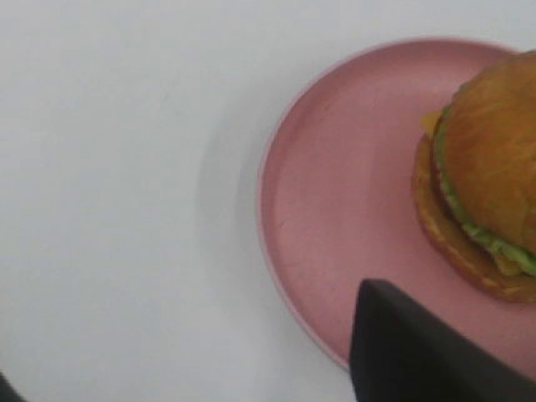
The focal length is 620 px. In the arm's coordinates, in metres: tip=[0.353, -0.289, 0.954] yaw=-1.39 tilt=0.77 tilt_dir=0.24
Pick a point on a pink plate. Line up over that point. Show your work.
Pink plate: at (342, 204)
Where the gripper would land: (191, 384)
Error right in the image ≈ 0.084 m
Error up in the image ≈ 0.092 m
Image right, in the arm's axes = (cos(yaw), sin(yaw)) = (cos(-1.39), sin(-1.39)) = (0.180, -0.984)
Image up, in the arm's axes = (-sin(yaw), cos(yaw)) = (0.984, 0.180)
Move = error right × image right + error up × image up = 0.084 × (0.180, -0.984) + 0.092 × (0.984, 0.180) = (0.106, -0.066) m
Target = tip + move = (0.353, -0.289) + (0.106, -0.066) = (0.459, -0.355) m
Length of the move = √(0.106² + (-0.066)²) = 0.125 m
Lined up before moving (within 0.02 m)? 0.125 ≥ 0.02, so no
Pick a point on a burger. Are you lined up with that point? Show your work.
Burger: at (511, 180)
Where the gripper would land: (191, 384)
Error right in the image ≈ 0.131 m
Error up in the image ≈ 0.073 m
Image right, in the arm's axes = (cos(yaw), sin(yaw)) = (cos(-1.39), sin(-1.39)) = (0.180, -0.984)
Image up, in the arm's axes = (-sin(yaw), cos(yaw)) = (0.984, 0.180)
Move = error right × image right + error up × image up = 0.131 × (0.180, -0.984) + 0.073 × (0.984, 0.180) = (0.095, -0.116) m
Target = tip + move = (0.353, -0.289) + (0.095, -0.116) = (0.448, -0.405) m
Length of the move = √(0.095² + (-0.116)²) = 0.150 m
Lined up (within 0.02 m)? 0.150 ≥ 0.02, so no
